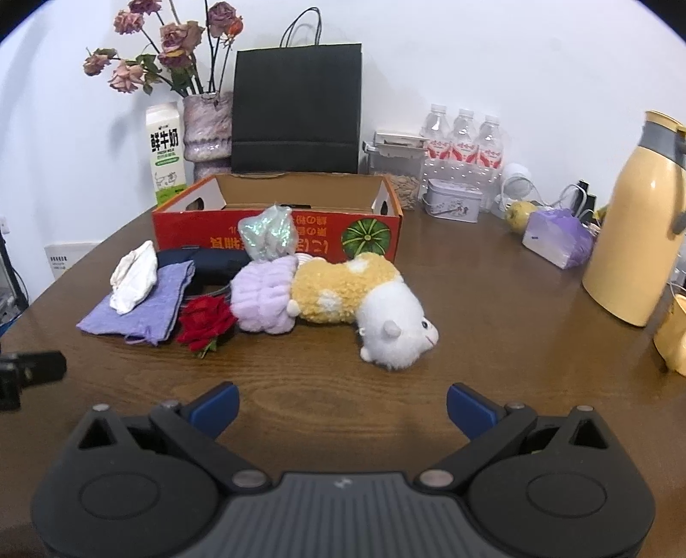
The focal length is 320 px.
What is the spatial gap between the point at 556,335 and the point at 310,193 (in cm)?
46.6

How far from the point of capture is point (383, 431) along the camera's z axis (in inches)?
8.30

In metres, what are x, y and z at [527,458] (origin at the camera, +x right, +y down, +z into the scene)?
(0.041, 0.033, 0.057)

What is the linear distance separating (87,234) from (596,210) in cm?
156.4

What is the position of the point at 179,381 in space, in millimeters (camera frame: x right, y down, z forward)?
(-136, 59, 232)

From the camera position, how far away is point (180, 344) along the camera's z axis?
26.6 cm

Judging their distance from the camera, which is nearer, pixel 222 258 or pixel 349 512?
pixel 349 512

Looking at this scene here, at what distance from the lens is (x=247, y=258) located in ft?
1.092

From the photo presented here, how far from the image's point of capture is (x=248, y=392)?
9.08 inches

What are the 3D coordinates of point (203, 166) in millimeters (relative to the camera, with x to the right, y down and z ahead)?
(-296, -300, 573)

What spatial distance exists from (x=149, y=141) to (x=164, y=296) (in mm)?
434

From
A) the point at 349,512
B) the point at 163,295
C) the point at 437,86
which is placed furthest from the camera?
the point at 437,86

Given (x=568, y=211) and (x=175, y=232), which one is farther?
(x=568, y=211)

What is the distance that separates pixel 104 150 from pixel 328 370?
3.063ft

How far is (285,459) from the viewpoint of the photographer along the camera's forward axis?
0.619ft

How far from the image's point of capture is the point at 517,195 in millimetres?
606

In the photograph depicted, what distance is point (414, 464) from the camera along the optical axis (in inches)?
7.44

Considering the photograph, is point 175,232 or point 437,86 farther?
point 437,86

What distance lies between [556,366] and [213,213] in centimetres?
42.1

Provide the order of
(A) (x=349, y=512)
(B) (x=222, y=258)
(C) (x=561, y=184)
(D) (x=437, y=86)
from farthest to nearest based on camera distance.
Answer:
(C) (x=561, y=184)
(D) (x=437, y=86)
(B) (x=222, y=258)
(A) (x=349, y=512)

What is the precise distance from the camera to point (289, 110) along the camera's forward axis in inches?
20.01

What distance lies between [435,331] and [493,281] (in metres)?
0.189

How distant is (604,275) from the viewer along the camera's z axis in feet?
1.145
